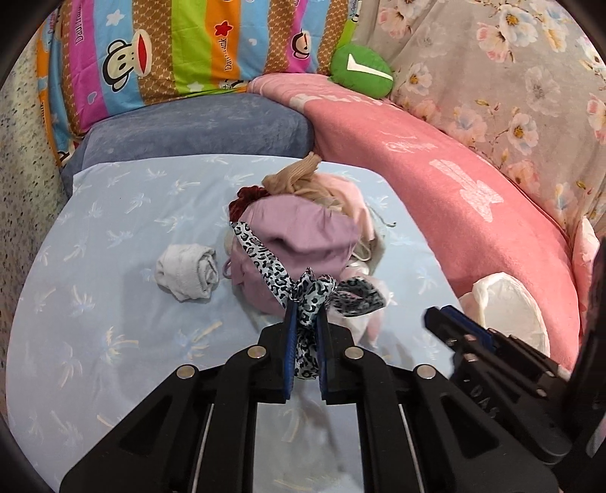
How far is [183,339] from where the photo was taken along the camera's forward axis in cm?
18.6

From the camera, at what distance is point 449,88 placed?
738mm

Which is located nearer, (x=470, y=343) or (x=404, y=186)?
(x=470, y=343)

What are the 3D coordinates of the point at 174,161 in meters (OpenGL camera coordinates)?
(-0.258, 0.166, -0.374)

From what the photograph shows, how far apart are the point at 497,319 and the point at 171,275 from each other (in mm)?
595

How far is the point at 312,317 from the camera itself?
10.6 centimetres

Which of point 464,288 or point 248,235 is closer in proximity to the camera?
point 248,235

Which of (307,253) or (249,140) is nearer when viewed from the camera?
(307,253)

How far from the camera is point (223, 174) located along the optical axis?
366 mm

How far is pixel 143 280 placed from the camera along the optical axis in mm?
213

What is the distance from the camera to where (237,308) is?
0.222m

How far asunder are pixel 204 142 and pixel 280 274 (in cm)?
52.8

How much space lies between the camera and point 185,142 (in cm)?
47.4

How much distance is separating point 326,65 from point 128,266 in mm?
1243

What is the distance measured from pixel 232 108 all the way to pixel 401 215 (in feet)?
2.123

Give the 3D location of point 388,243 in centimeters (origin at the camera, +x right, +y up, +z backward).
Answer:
(12.0, 0.7, -33.5)

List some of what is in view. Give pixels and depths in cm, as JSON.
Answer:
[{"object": "light blue sheet", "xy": [114, 266], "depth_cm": 21.2}, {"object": "leopard-print ribbon", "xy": [310, 300], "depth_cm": 10.6}]

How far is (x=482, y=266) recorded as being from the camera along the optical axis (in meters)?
0.394
